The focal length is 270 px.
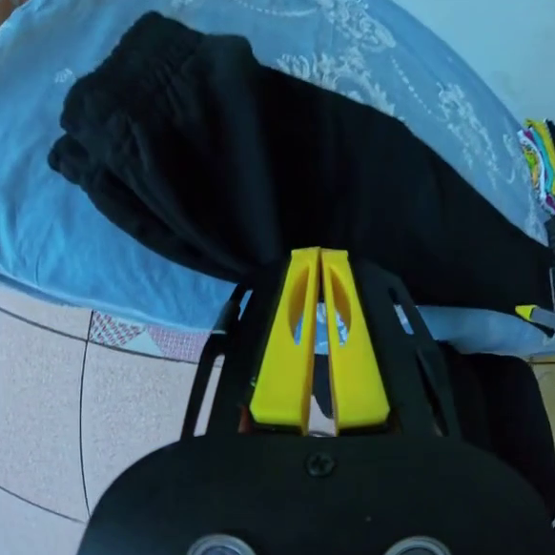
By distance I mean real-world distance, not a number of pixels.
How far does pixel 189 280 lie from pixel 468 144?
80.9 cm

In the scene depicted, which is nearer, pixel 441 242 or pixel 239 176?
pixel 239 176

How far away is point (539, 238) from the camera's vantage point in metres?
0.701

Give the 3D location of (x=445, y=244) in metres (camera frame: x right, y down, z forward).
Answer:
(0.313, -0.059, 0.435)

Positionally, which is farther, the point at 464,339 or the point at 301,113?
the point at 464,339

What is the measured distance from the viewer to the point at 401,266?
1.275 feet

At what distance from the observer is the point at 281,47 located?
395 millimetres

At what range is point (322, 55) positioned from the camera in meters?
0.430

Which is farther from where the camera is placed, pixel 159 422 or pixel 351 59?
pixel 159 422

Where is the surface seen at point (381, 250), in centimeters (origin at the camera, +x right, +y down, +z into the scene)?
(15.6, -4.0, 38.0)

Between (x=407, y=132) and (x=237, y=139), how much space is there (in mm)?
353

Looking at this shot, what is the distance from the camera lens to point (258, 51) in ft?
1.232

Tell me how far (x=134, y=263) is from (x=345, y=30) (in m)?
0.703

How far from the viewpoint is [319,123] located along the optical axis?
352 mm

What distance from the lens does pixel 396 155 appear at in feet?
1.336

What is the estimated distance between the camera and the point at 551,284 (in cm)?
71.1

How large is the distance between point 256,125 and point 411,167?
12.19 inches

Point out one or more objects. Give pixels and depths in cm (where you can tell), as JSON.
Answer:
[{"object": "blue patterned bedspread", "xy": [2, 196]}, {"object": "long black pants", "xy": [259, 177], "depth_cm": 27.2}]
